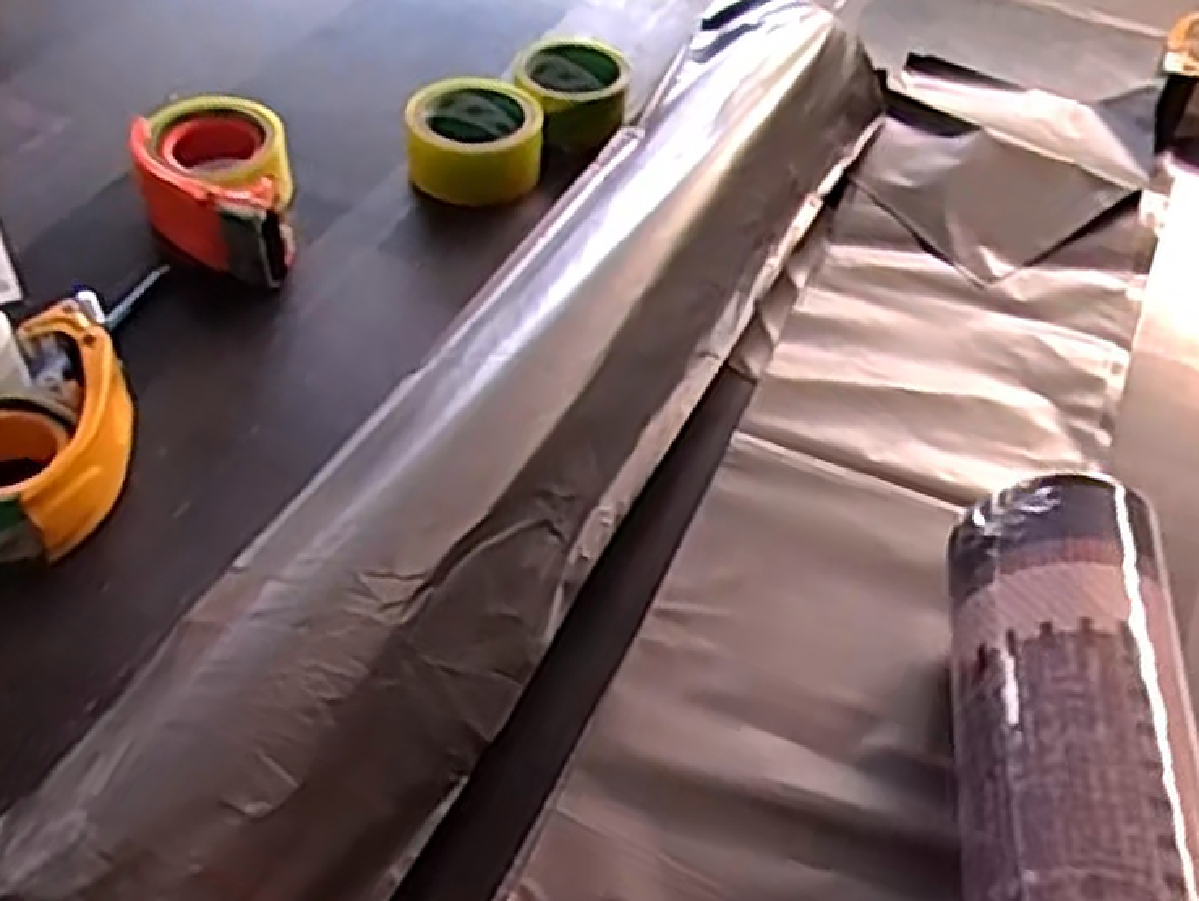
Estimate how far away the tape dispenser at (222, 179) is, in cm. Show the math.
Opposite edges: (215, 93), (217, 272)
Real span ~ 12.3 cm
Span in the image = sqrt((217 - 215)**2 + (272 - 93)**2) = 179 px
Focal length ~ 1260 px
Distance = focal length * real span / span in the image = 1260 * 12.3 / 179 = 86.6 cm
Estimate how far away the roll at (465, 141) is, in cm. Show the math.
Opposite edges: (405, 141), (543, 141)
Real span ~ 10.2 cm
Span in the image = 543 - 405 = 138 px
Distance = focal length * real span / span in the image = 1260 * 10.2 / 138 = 93.1 cm
